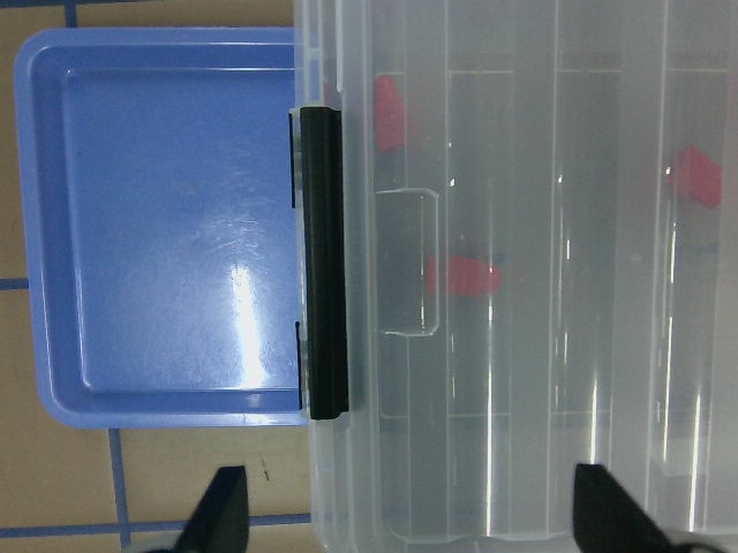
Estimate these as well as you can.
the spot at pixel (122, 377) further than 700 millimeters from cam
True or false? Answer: false
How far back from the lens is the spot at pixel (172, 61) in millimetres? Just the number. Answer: 447
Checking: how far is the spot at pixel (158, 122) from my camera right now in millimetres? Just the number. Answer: 459
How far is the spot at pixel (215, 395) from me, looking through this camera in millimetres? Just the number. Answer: 485
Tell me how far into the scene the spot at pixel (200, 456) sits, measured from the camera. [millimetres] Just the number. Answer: 495
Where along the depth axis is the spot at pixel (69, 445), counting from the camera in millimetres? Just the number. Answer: 491
